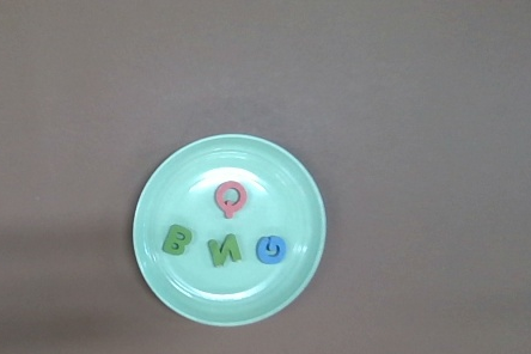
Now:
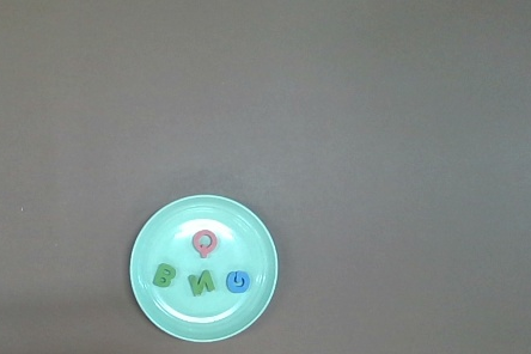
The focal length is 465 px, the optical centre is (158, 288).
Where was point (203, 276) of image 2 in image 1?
[227, 242]
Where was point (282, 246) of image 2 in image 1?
[331, 206]
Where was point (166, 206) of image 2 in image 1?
[182, 149]
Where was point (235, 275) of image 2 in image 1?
[267, 241]
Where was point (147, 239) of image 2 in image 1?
[156, 194]
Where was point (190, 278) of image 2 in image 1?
[210, 243]
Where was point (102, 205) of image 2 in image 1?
[97, 146]
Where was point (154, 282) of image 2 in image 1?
[164, 249]
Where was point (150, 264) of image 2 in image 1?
[158, 226]
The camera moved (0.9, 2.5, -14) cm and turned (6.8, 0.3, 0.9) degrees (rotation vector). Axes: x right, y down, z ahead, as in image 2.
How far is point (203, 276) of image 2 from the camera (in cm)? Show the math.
Same point in image 1: (227, 242)
Lens distortion: small
With the camera's turn undone = (227, 242) rotated by (-6.8, -0.3, -0.9) degrees = (224, 296)
Parallax in x = 224 - 203 = 21 px
Pixels from centre = 224 - 158 = 66 px
Depth = (focal length * move right - pixels from centre * move ahead) / parallax = (465 * 0.9 - 66 * (-14)) / 21 = (418.5 - (-924)) / 21 = 1342.5 / 21 = 63.9 cm
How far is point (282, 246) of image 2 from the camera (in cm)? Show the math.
Same point in image 1: (331, 206)
Lens distortion: small
With the camera's turn undone = (331, 206) rotated by (-6.8, -0.3, -0.9) degrees = (325, 259)
Parallax in x = 325 - 282 = 43 px
Pixels from centre = 325 - 158 = 167 px
Depth = (focal length * move right - pixels from centre * move ahead) / parallax = (465 * 0.9 - 167 * (-14)) / 43 = (418.5 - (-2338)) / 43 = 2756.5 / 43 = 64.1 cm
